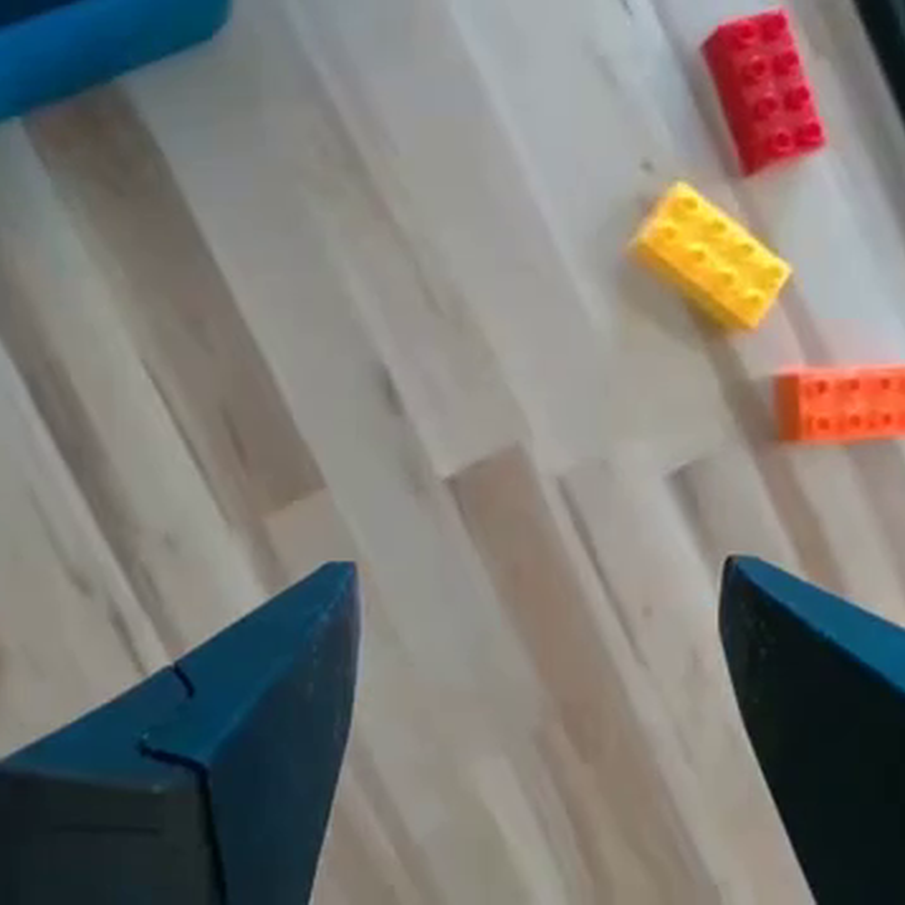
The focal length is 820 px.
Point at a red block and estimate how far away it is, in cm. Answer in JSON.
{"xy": [749, 49], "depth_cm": 35.7}
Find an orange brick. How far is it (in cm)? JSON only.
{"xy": [845, 403], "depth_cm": 36.6}
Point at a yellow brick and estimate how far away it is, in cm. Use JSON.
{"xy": [693, 246], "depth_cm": 34.9}
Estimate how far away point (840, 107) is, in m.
0.39
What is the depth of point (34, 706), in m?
0.32
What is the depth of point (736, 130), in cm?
37.2
